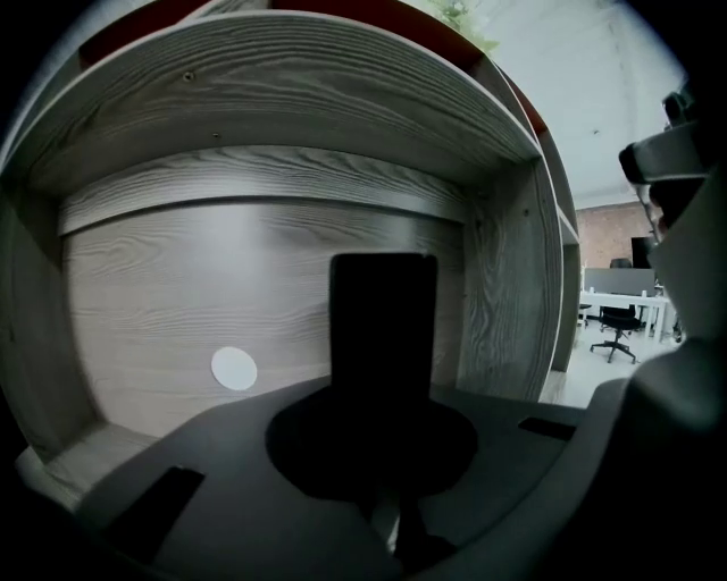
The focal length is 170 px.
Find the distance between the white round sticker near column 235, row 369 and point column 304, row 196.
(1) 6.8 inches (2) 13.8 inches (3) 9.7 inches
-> (1)
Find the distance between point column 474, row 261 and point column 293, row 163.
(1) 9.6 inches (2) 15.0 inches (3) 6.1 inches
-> (1)
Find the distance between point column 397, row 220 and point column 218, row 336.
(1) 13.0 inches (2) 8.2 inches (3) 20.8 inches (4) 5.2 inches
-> (2)
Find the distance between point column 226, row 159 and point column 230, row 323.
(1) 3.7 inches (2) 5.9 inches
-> (2)
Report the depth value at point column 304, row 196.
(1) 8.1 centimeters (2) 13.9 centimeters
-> (2)
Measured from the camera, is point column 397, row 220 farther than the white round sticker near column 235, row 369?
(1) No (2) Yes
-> (2)
